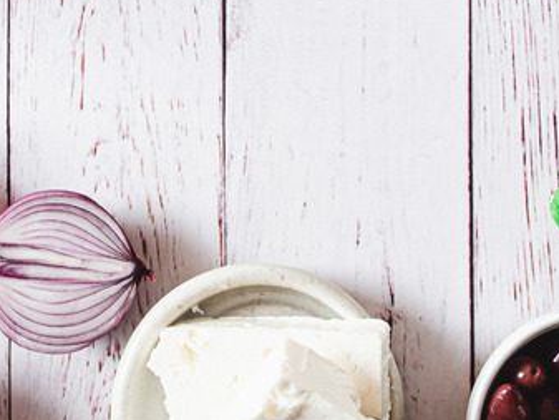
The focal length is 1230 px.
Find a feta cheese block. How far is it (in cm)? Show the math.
Location: (246, 349)
Endpoints: (158, 376), (388, 347)
Size in pixels = √((388 - 158)² + (376 - 347)²) = 232 px
Physical size ≈ 9.3 cm
Distance from the camera = focal length · physical size / size in pixels = 1230 · 9.3 / 232 = 49.3 cm
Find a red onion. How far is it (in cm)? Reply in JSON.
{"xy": [57, 271], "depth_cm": 52.5}
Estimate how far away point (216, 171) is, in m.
0.550
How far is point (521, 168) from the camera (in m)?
0.549
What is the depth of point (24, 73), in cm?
55.4
